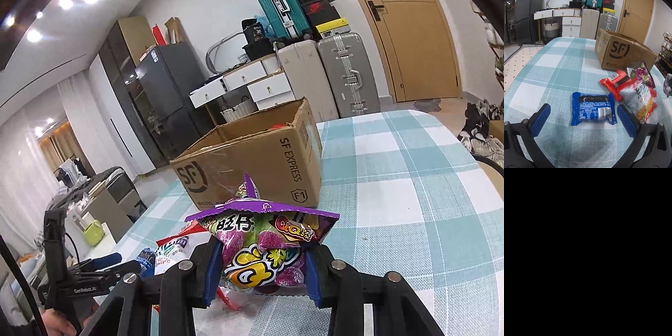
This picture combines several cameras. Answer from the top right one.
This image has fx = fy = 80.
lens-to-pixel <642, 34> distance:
2127 mm
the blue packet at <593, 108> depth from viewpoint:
150 mm
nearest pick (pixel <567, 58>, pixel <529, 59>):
Pixel <567, 58>
